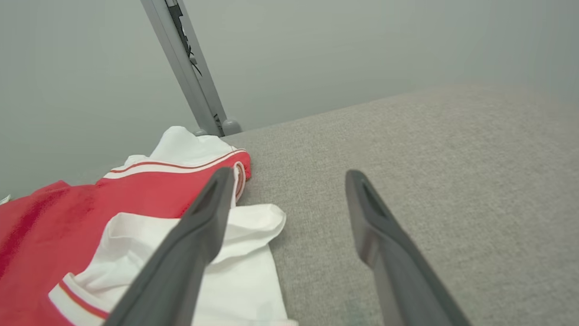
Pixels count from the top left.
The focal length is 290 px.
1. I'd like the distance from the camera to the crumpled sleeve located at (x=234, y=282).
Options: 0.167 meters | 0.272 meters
0.167 meters
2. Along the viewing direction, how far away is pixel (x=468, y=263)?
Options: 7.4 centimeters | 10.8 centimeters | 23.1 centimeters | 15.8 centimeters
15.8 centimeters
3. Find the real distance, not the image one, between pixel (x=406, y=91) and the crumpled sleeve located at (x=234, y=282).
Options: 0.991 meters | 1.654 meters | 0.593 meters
0.593 meters
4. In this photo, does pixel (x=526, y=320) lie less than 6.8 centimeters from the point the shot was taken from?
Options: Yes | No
No
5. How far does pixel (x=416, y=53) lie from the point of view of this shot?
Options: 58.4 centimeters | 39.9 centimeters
58.4 centimeters
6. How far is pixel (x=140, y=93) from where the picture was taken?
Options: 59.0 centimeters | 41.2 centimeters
59.0 centimeters
